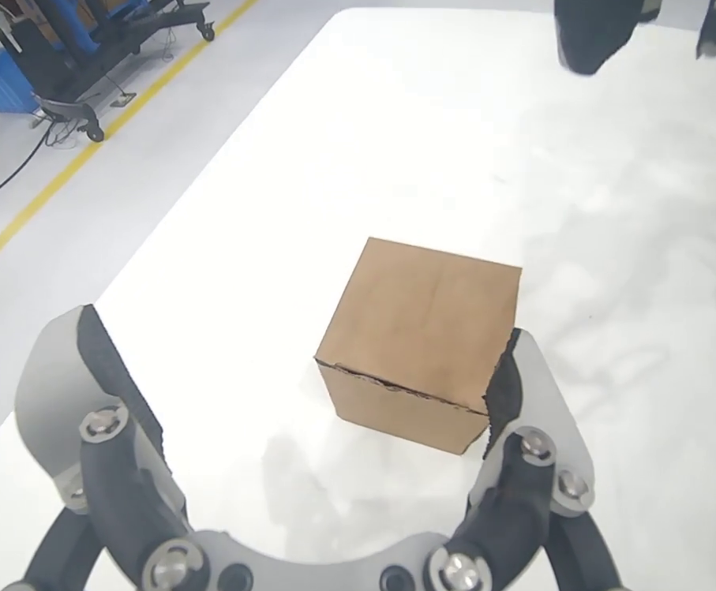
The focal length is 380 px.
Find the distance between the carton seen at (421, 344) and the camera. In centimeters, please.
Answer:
~17.6 cm
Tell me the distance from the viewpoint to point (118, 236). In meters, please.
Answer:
~1.331 m
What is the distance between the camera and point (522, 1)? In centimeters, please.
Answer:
~193.8 cm
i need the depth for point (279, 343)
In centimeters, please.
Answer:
~26.7 cm
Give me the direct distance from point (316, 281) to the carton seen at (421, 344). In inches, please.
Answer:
~5.5 in
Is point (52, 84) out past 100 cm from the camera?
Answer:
yes
